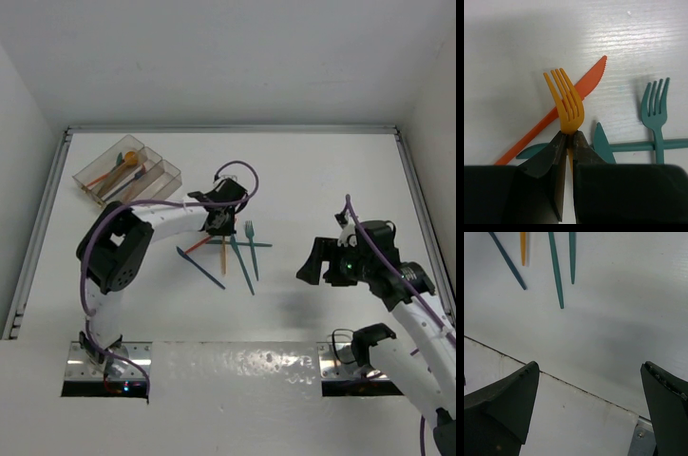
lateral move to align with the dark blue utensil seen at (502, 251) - left by 15 cm
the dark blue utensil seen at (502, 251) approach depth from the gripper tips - 25 cm
